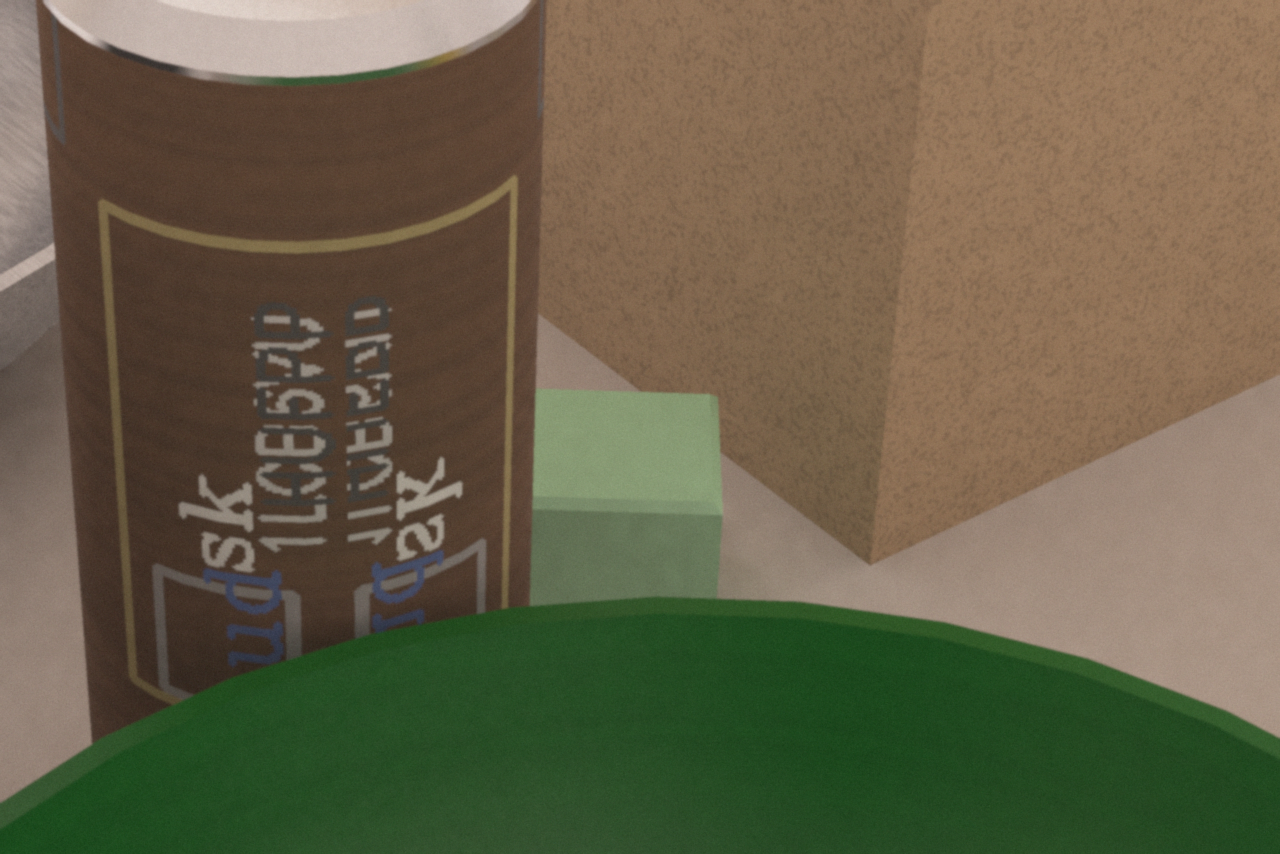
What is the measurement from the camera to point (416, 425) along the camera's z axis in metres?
0.336

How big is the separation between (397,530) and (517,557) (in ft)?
0.080

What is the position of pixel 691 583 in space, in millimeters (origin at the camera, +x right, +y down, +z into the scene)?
(7, 21, 431)

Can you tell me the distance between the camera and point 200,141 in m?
0.312

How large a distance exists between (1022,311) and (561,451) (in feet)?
0.236

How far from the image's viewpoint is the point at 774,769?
0.353 metres

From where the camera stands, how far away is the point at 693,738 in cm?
35.3

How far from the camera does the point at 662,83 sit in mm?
463

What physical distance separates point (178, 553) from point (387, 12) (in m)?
0.068

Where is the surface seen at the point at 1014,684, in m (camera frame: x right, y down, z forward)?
(0.041, 0.028, 0.345)

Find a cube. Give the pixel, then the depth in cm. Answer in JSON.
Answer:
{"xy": [625, 496], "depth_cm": 42.5}

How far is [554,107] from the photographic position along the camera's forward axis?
488mm

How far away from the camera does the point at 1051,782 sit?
13.66 inches

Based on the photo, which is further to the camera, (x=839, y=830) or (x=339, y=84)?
(x=839, y=830)

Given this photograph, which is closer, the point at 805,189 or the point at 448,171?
the point at 448,171

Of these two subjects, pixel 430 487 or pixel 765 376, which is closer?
pixel 430 487

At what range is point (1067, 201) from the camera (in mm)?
448

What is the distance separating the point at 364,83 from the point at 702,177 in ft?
0.517
